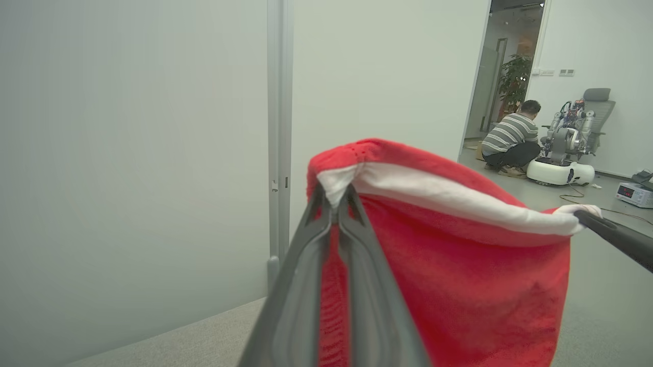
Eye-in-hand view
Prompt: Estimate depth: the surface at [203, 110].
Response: About 551mm.

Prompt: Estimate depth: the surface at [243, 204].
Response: About 654mm.

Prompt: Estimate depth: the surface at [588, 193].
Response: About 2102mm.

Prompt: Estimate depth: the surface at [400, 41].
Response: About 815mm.

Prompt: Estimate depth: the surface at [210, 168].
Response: About 588mm.

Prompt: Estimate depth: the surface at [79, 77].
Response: About 415mm.

